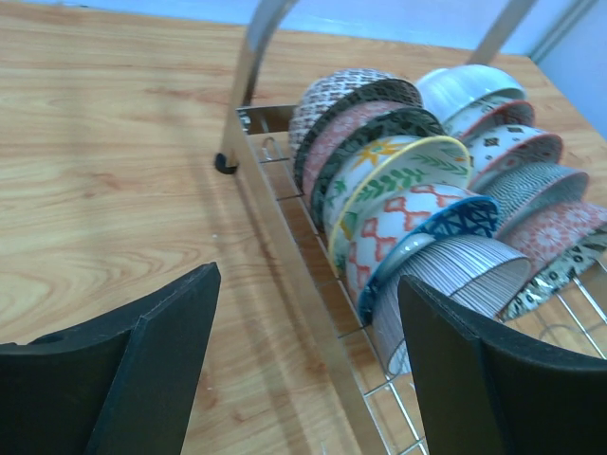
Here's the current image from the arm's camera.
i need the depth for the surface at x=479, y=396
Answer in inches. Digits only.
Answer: 3.0
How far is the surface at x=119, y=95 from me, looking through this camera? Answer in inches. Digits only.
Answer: 14.0
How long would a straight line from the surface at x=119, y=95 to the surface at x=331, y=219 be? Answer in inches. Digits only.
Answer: 10.2
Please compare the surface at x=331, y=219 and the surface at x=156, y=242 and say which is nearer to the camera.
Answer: surface at x=331, y=219
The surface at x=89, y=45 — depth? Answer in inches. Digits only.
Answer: 14.9
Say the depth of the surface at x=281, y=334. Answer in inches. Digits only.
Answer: 11.1
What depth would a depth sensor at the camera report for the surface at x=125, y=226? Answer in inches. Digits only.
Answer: 11.3
